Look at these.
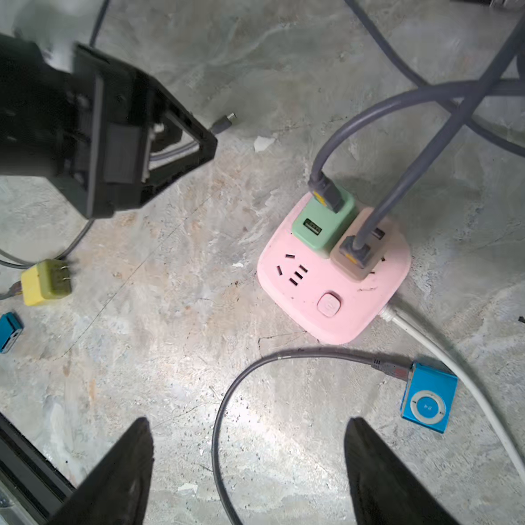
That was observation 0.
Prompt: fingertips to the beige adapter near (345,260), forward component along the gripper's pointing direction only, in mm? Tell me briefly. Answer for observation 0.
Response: 102 millimetres.

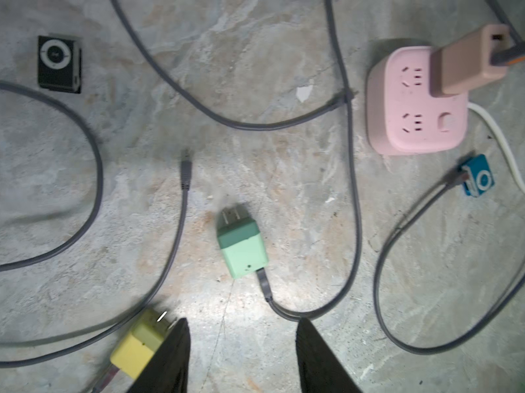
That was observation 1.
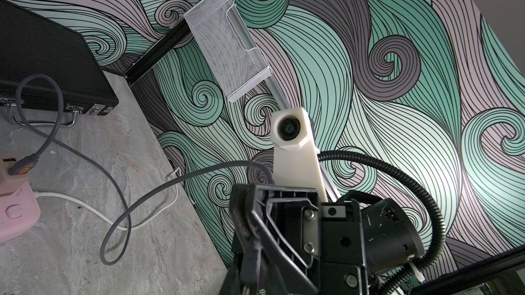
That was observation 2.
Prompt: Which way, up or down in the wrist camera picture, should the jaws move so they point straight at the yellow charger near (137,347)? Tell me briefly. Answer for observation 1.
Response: Down, toward the yellow charger near (137,347).

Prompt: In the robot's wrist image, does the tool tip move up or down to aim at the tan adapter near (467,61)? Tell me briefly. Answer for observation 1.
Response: The gripper should go up.

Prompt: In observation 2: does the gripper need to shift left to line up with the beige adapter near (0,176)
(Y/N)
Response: Y

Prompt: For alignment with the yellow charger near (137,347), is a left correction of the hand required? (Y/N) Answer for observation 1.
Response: Y

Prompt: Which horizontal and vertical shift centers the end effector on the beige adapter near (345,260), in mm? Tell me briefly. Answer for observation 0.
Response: You'd go 61 millimetres right and 9 millimetres up.

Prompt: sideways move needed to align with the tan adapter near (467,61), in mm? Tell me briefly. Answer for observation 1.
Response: 192 millimetres right, approximately.

